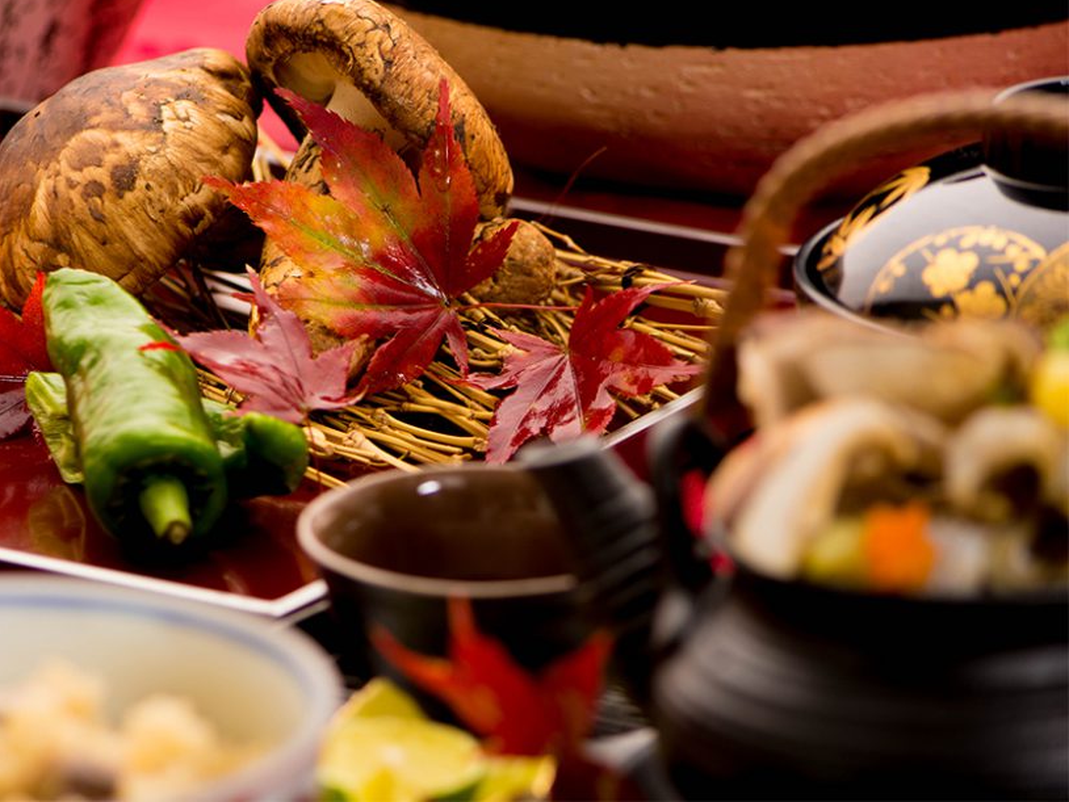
Input: Please report the distance between the lens and the green shishito pepper at pixel x=133, y=414.
Output: Close to 55.3 centimetres.
Input: The dark ceramic cup at pixel x=457, y=590 and the matsutake mushroom at pixel x=386, y=106: which of them is farther from the lens?
Output: That's the matsutake mushroom.
Input: Is the spot at x=413, y=402 set back farther from the camera than the grilled mushroom at pixel x=877, y=362?
Output: Yes.
